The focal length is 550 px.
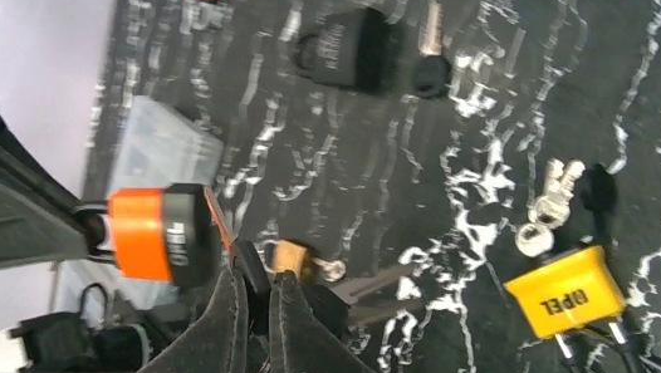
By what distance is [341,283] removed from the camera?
1.397ft

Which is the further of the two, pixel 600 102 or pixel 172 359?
pixel 600 102

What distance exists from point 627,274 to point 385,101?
7.57 inches

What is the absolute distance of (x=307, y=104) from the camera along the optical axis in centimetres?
46.2

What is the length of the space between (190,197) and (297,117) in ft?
0.85

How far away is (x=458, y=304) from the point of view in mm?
358

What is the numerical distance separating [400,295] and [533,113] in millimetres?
148

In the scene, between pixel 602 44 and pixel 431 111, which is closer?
pixel 602 44

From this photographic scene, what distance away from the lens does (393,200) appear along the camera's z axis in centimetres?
39.6

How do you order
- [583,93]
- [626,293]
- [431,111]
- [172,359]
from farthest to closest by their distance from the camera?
[431,111]
[583,93]
[626,293]
[172,359]

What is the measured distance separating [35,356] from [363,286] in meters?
0.34

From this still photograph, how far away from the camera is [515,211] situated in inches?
13.28

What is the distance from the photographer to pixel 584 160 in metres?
0.31

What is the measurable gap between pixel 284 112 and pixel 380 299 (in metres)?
0.18

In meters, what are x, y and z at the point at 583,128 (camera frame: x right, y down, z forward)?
(0.137, -0.031, 0.315)

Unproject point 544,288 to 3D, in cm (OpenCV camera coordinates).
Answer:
(11.0, 5.3, 29.3)

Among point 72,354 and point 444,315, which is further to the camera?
point 72,354

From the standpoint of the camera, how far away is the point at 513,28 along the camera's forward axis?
346 millimetres

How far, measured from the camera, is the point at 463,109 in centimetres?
36.5

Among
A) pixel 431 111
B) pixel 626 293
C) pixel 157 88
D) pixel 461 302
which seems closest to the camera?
pixel 626 293

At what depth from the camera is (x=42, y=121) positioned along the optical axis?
0.75 m

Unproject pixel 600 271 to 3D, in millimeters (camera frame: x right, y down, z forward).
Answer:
(131, 42, 281)

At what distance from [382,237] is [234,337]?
31.2 centimetres
